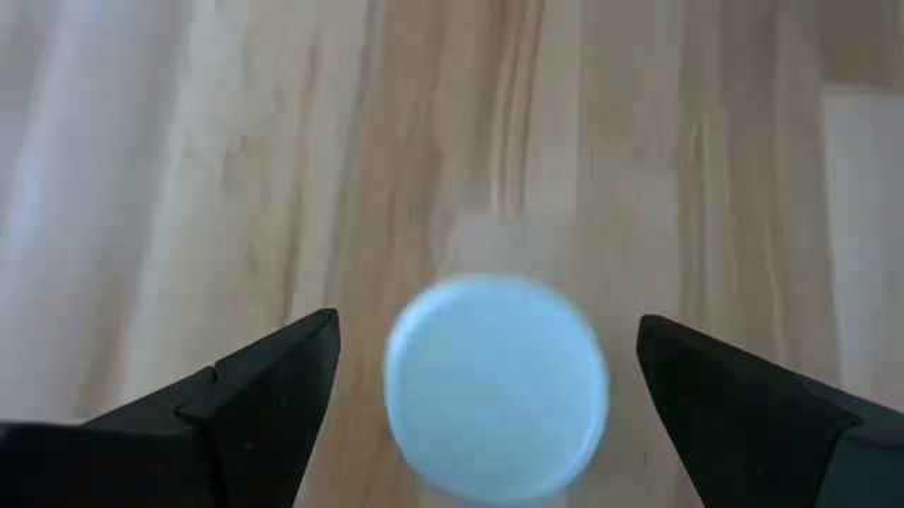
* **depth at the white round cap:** 74 millimeters
